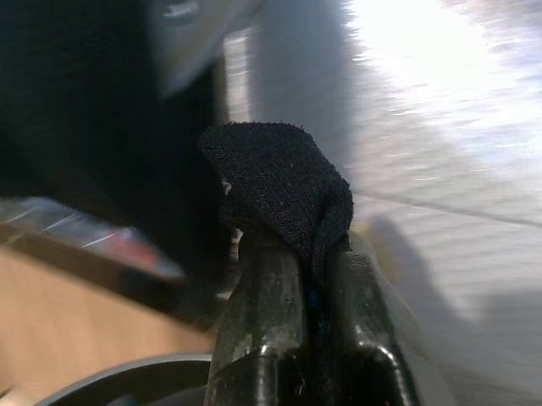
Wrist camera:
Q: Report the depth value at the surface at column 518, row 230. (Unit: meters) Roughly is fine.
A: Approx. 0.17 meters.
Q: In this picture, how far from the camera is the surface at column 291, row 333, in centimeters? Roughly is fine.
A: Approx. 6 centimeters.
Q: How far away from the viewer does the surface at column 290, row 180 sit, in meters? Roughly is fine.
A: Approx. 0.08 meters.
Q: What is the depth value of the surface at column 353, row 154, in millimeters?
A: Approx. 197 millimeters.
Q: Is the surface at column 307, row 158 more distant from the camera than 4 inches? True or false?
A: False.
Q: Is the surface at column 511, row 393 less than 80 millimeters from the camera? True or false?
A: False.
